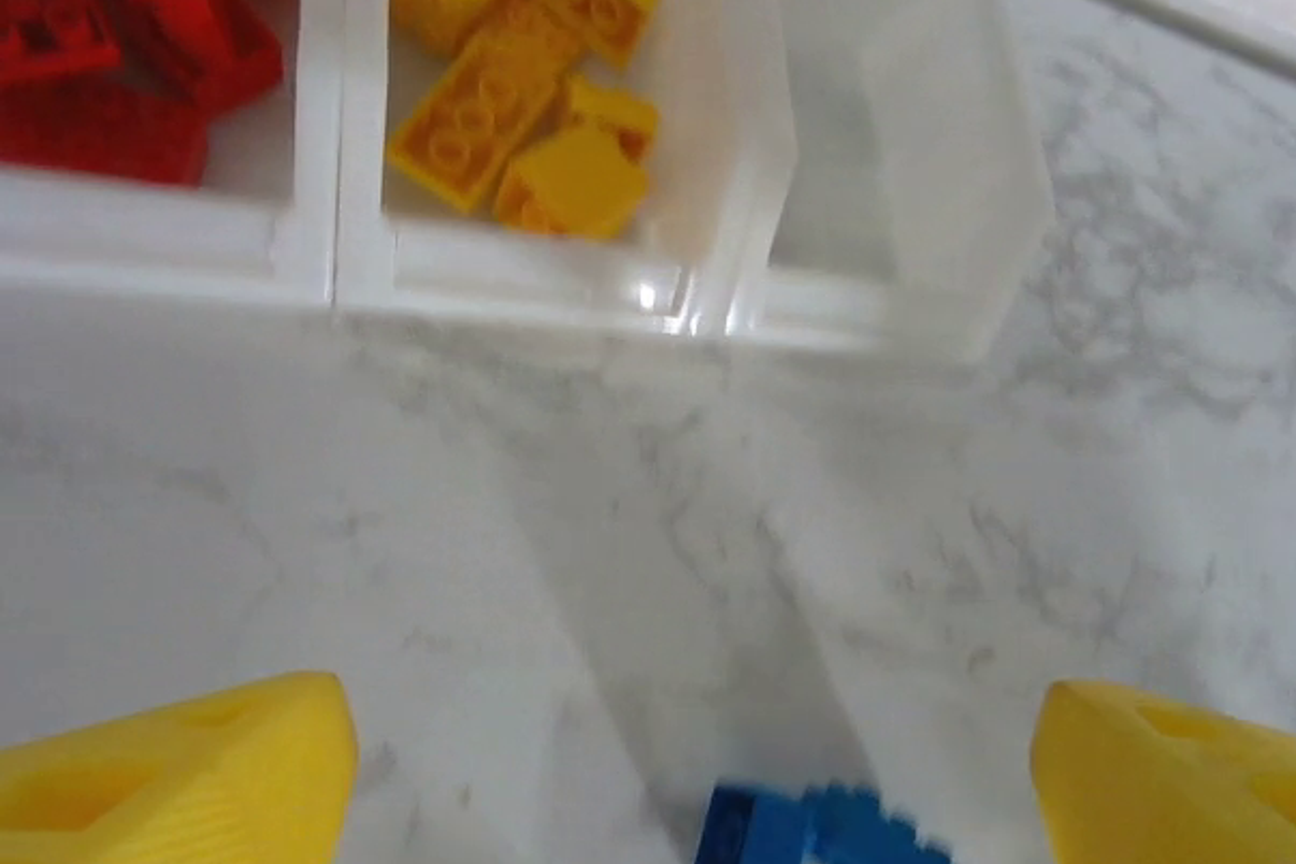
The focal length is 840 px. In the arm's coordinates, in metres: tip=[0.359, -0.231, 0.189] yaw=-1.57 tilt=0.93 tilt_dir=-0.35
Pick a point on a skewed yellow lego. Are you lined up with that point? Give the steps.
Skewed yellow lego: at (617, 112)
Going straight down, the gripper lands at: (446, 735)
Gap right in the image ≈ 0.032 m
Gap up in the image ≈ 0.209 m
Image right, in the arm's axes = (cos(yaw), sin(yaw)) = (cos(-1.57), sin(-1.57)) = (0.001, -1.000)
Image up, in the arm's axes = (-sin(yaw), cos(yaw)) = (1.000, 0.001)
Move = gap right * image right + gap up * image up = 0.032 * (0.001, -1.000) + 0.209 * (1.000, 0.001) = (0.209, -0.032) m
Target = tip + move = (0.359, -0.231) + (0.209, -0.032) = (0.568, -0.263) m
Distance to move = sqrt(0.209^2 + (-0.032)^2) = 0.211 m
Lined up (within 0.02 m)? 0.211 >= 0.02, so no
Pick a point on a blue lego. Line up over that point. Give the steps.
Blue lego: at (757, 828)
Going straight down, the gripper lands at: (446, 735)
Gap right in the image ≈ 0.086 m
Gap up in the image ≈ -0.024 m
Image right, in the arm's axes = (cos(yaw), sin(yaw)) = (cos(-1.57), sin(-1.57)) = (0.001, -1.000)
Image up, in the arm's axes = (-sin(yaw), cos(yaw)) = (1.000, 0.001)
Move = gap right * image right + gap up * image up = 0.086 * (0.001, -1.000) + (-0.024) * (1.000, 0.001) = (-0.024, -0.086) m
Target = tip + move = (0.359, -0.231) + (-0.024, -0.086) = (0.335, -0.317) m
Distance to move = sqrt((-0.024)^2 + (-0.086)^2) = 0.089 m
Already lined up (within 0.02 m)? 0.089 >= 0.02, so no
